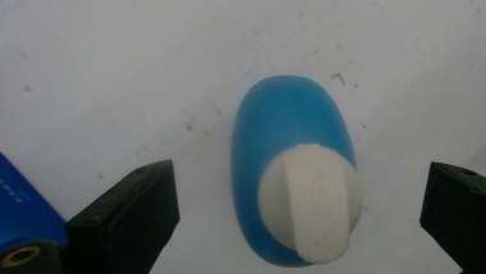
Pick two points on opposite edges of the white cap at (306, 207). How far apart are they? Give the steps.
Actual size ≈ 3.1 cm
Opposite edges: (290, 247), (330, 150)
Apparent size = √((330 − 290)² + (247 − 150)²) = 105 px
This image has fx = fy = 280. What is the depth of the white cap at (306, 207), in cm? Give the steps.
Distance from the camera = focal length × actual size / apparent size = 280 × 3.1 / 105 = 8.3 cm
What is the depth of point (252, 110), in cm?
11.2
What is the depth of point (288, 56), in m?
0.271
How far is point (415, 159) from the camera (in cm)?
28.4
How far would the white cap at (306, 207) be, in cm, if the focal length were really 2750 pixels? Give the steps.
Distance from the camera = focal length × actual size / apparent size = 2750 × 3.1 / 105 = 81.2 cm
